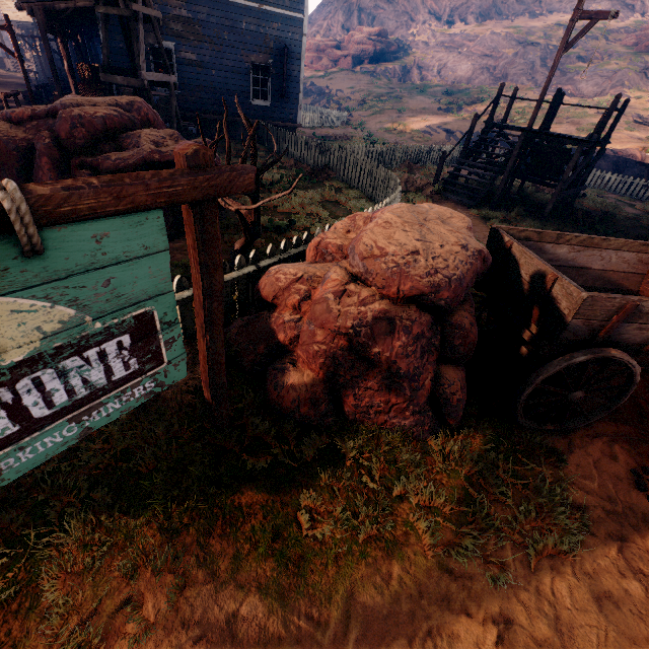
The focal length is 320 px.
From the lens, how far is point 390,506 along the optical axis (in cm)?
268

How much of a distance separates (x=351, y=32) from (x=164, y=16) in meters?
45.3

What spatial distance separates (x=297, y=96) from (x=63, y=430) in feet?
59.8

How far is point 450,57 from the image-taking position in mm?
43406

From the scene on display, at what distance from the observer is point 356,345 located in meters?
2.92

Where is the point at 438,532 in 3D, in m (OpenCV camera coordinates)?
(0.85, 1.56, 2.42)

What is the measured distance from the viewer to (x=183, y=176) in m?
1.57

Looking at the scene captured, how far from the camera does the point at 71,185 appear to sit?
1.24m

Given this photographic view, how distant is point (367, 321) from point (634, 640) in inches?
111

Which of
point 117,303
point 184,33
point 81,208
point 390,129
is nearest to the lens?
point 81,208

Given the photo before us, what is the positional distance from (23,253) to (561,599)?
372 centimetres

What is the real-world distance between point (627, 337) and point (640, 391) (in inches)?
81.8

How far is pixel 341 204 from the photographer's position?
9.62 metres

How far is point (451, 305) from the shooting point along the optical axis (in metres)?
3.10

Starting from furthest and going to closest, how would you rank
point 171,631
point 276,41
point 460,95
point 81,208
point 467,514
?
point 460,95 > point 276,41 > point 467,514 > point 171,631 > point 81,208

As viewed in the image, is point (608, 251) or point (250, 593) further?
point (608, 251)

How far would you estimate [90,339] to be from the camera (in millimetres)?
1562

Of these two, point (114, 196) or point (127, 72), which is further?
point (127, 72)

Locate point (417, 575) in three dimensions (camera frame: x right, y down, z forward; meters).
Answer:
(0.66, 1.79, 2.31)

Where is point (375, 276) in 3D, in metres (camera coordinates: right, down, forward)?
(0.46, -0.44, 2.94)

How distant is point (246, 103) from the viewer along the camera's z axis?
15109mm

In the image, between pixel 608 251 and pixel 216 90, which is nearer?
pixel 608 251

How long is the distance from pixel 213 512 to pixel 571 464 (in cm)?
339
